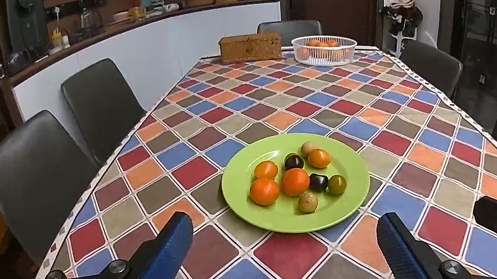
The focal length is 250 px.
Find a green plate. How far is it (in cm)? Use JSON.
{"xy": [281, 216], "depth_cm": 32.1}
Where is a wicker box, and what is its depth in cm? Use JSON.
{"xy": [256, 47], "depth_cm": 97.7}
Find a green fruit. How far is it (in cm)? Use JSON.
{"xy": [336, 183], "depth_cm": 34.5}
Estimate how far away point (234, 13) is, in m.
1.800
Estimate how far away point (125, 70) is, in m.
1.175
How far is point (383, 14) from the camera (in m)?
2.007
